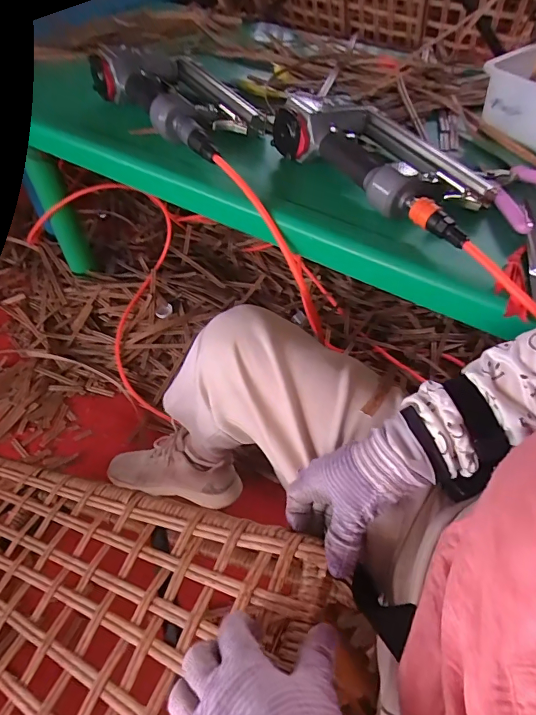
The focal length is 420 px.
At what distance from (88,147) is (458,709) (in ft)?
2.163

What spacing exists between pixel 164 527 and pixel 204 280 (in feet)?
2.352

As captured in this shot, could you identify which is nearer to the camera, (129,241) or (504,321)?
(504,321)

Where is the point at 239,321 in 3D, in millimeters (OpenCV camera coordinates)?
(-30, -37, 430)

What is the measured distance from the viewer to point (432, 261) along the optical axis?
431 mm

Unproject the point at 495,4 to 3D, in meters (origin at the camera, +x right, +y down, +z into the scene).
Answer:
(0.357, -0.553, 0.653)

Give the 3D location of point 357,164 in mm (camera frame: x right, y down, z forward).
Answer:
(103, -222, 479)

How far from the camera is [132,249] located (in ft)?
3.774

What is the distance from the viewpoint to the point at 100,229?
1240mm

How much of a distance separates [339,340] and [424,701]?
0.772 metres

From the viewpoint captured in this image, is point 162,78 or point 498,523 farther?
point 162,78

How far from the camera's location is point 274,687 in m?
0.230

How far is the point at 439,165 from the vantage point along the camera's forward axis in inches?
18.95

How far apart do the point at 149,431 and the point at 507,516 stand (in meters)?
0.739

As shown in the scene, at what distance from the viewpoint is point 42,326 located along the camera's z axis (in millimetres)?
955

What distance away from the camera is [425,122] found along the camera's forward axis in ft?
1.977

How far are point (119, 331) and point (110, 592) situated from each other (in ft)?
2.225

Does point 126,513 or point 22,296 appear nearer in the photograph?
point 126,513

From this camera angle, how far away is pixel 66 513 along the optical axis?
481mm

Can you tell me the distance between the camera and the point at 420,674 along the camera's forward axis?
235 millimetres

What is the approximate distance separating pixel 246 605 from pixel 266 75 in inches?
29.21

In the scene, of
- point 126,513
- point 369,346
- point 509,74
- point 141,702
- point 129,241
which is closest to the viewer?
point 141,702

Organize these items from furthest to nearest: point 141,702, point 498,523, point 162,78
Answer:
point 162,78 → point 141,702 → point 498,523
